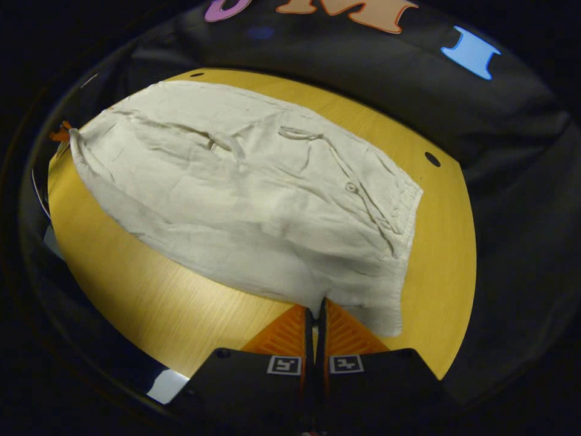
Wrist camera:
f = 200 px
**Is the surface at (331, 89) located more distant from the camera compared to the gathered waist located at (410, 224)? Yes or no?**
yes

**Is the surface at (276, 292) located more distant from the camera compared to the surface at (404, 149)? Yes or no?**
no

**Is the surface at (438, 222) located more distant from the camera compared to the surface at (430, 180)? Yes or no?**
no

**Is the surface at (353, 236) located more distant from the camera compared to the surface at (228, 131)? Yes or no?**
no

**Please compute the straight-line distance between the gathered waist located at (410, 224) and the surface at (228, 131). Answer in mm. Use a full sentence.**
The estimated distance from the surface at (228, 131) to the gathered waist located at (410, 224) is 337 mm.

